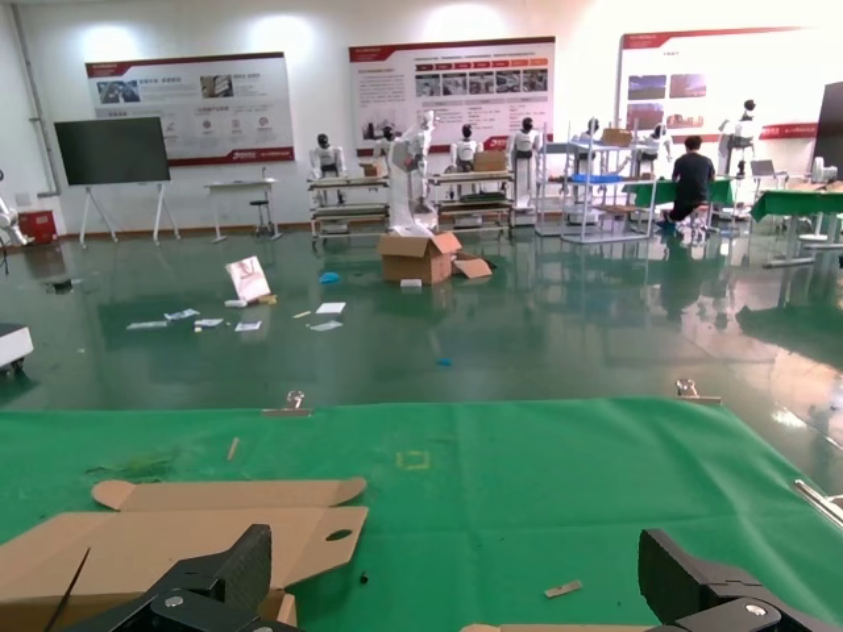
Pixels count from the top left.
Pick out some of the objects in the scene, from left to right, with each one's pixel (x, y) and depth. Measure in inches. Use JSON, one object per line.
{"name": "red box", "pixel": [40, 227], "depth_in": 264.7}
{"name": "brown cardboard box", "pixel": [154, 527], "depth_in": 20.1}
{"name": "white poster board", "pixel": [223, 109], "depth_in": 271.3}
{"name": "black stool", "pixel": [264, 228], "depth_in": 292.6}
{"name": "metal binder clip", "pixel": [295, 399], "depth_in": 31.6}
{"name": "white humanoid robot", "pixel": [327, 161], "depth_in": 281.1}
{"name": "brown cardboard box", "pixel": [377, 170], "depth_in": 259.8}
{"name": "brown cardboard box", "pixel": [428, 260], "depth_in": 170.4}
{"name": "white humanoid robot", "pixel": [462, 153], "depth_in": 272.8}
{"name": "brown cardboard box", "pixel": [484, 161], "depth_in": 273.3}
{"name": "white poster board", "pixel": [490, 87], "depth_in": 273.0}
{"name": "white humanoid robot", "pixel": [523, 148], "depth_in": 274.5}
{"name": "brown cardboard box", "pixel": [610, 136], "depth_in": 249.6}
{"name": "white poster board", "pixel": [689, 82], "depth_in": 259.3}
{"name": "white humanoid robot", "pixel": [740, 136], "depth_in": 257.9}

